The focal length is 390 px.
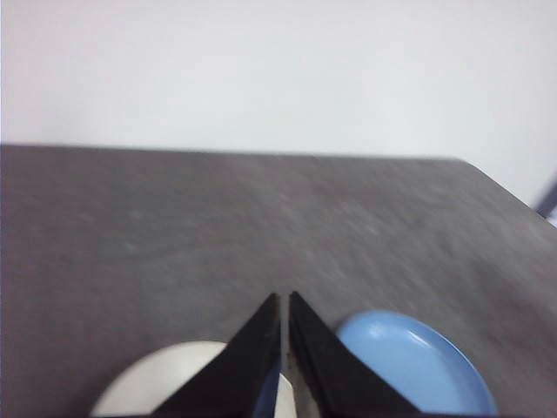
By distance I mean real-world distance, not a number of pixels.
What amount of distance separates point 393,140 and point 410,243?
0.369 metres

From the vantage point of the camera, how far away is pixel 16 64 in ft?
1.925

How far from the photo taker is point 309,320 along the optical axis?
0.102 m

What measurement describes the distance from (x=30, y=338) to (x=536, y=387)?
633mm

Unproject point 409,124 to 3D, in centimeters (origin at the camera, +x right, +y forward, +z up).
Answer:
(31.5, 100.3, 21.6)

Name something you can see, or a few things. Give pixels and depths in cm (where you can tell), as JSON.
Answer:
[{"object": "white plate", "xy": [175, 383]}, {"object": "blue plate", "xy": [418, 367], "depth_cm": 50.3}]

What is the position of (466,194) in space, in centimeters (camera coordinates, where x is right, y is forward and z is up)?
(45.7, 100.4, 3.8)

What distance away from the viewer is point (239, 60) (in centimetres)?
72.1

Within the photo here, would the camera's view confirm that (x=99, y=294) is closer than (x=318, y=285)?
Yes

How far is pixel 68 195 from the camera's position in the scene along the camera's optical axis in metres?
0.592

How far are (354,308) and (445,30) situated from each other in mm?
651

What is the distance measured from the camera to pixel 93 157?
68.7 cm

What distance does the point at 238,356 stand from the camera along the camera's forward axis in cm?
8.5

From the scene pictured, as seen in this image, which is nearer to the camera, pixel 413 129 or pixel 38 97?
pixel 38 97

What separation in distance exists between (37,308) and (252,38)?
21.12 inches

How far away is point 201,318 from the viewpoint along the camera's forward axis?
1.580 ft

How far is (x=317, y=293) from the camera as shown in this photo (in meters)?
0.572

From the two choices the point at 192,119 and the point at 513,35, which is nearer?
the point at 192,119
